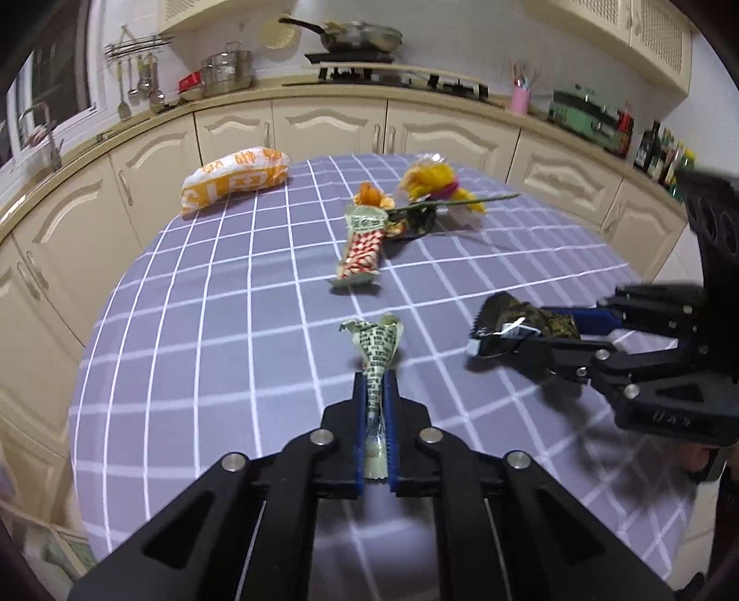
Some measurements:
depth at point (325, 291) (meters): 0.183
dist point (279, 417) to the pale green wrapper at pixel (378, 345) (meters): 0.060
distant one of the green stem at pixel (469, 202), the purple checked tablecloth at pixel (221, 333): green stem
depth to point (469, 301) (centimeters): 18.5
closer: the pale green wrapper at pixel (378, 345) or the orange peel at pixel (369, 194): pale green wrapper
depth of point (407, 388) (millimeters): 140
